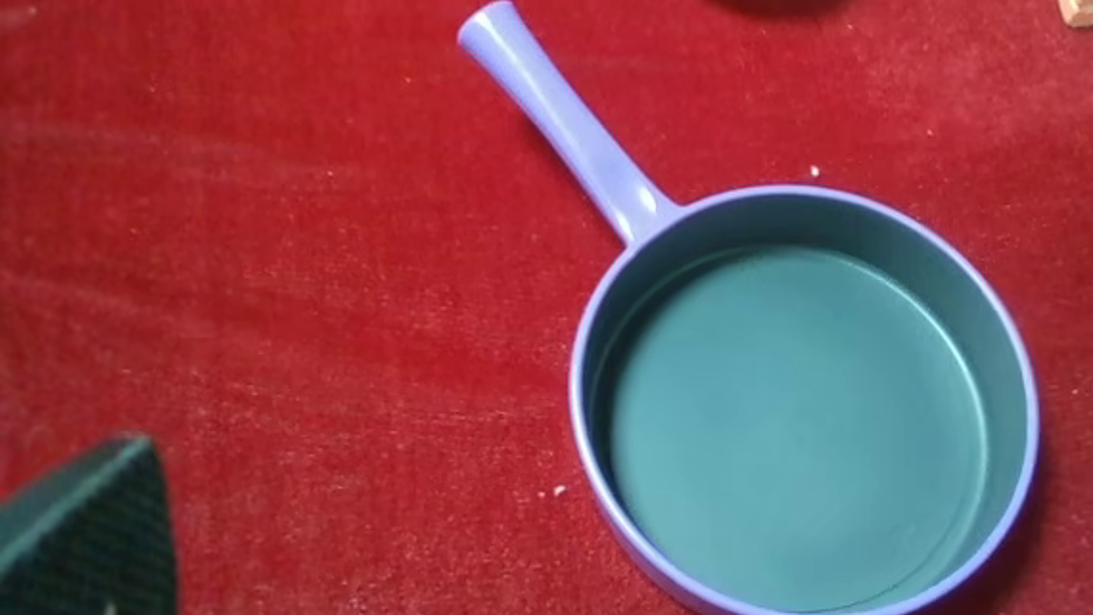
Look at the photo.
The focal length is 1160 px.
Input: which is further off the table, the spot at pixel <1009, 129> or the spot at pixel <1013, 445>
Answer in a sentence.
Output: The one that's higher is the spot at pixel <1013, 445>.
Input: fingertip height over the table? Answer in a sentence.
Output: The fingertips are 25.4 cm off the table.
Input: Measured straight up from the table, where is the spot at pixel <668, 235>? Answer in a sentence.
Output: Measured up from the table, the spot at pixel <668, 235> is at 3.3 cm.
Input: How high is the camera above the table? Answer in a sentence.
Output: The lens's height over the table is 37.7 cm.
